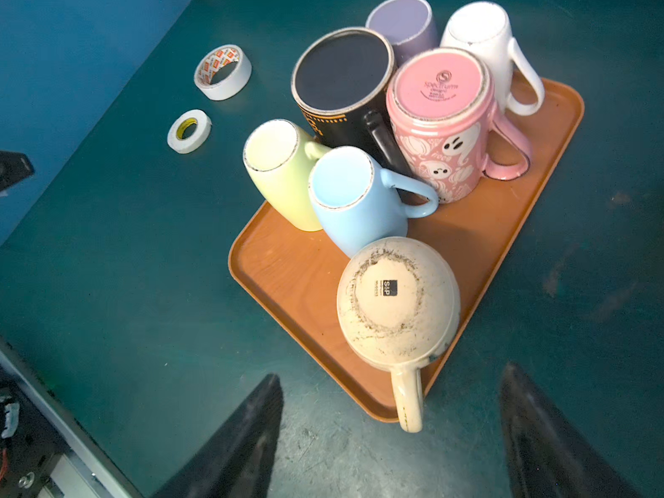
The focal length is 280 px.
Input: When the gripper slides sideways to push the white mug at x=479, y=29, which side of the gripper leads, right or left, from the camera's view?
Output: Right
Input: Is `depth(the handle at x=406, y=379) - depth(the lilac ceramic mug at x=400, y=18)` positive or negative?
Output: Negative
